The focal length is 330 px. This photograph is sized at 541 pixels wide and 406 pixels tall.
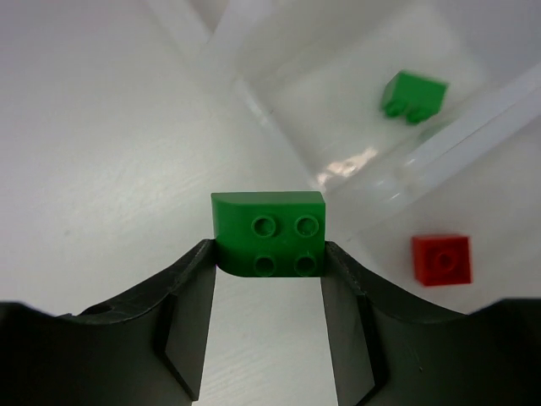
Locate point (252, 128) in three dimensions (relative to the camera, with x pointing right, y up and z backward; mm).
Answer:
(-11, 55, -249)

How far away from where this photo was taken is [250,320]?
0.254 m

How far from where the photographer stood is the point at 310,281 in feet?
0.819

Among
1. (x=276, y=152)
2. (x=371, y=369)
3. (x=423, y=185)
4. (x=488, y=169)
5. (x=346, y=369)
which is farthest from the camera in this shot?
(x=488, y=169)

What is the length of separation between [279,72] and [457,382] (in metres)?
0.230

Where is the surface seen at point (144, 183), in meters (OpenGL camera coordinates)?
(-0.095, 0.014, -0.257)

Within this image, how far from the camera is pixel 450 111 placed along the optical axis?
9.21 inches

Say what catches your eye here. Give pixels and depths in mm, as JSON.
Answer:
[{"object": "green lego", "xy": [270, 227], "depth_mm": 129}, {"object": "green brick", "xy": [412, 95], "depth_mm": 210}, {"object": "tray", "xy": [473, 112], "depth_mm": 166}]

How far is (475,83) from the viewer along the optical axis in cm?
23.3

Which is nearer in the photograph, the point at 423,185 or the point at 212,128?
the point at 423,185

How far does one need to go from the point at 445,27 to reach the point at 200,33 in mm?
172

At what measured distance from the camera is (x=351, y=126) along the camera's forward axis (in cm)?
24.1

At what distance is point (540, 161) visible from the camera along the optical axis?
231 millimetres

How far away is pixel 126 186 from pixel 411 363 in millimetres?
247

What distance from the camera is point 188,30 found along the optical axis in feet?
0.701

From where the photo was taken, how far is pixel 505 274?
23.5 cm

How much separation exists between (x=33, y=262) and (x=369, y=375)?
28.9 centimetres

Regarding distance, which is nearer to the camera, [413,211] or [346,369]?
[346,369]
